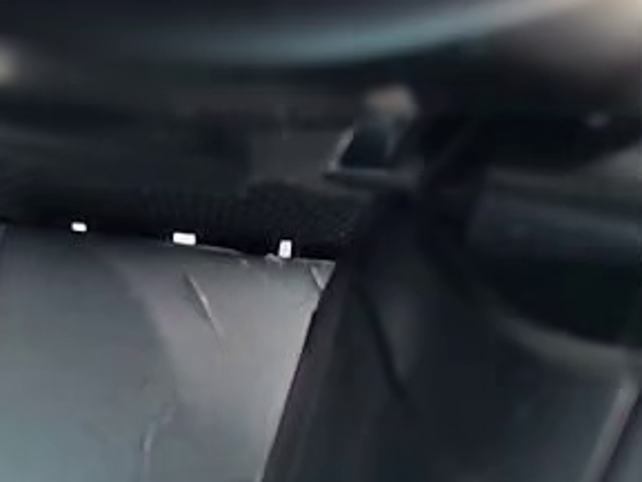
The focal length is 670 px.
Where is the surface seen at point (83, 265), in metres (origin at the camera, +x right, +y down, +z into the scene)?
(-0.031, 0.003, 0.086)

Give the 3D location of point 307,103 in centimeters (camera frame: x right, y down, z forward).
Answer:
(-0.1, -1.0, 5.1)

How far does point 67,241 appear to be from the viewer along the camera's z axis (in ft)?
0.286

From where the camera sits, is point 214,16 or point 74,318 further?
point 74,318

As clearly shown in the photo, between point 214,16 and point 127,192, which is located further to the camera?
point 127,192

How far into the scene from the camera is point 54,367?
0.078 meters

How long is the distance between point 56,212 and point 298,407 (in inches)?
1.60

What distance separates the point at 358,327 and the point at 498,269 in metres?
0.012

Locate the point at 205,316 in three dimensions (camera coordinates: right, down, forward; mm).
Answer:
(-15, 10, 86)

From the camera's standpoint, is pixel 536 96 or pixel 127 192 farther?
pixel 127 192

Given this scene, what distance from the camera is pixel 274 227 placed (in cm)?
8.9

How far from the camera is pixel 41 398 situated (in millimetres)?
76

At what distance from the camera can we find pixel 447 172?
0.056 meters

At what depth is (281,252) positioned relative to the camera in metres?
0.097

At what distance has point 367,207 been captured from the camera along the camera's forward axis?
6.4 centimetres

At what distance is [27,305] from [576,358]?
0.063m

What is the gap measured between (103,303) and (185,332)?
0.011m

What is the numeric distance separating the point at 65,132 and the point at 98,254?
0.123 ft

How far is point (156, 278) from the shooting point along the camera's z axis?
87mm

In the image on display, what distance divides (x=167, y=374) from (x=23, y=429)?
18 mm

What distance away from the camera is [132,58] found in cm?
4.8
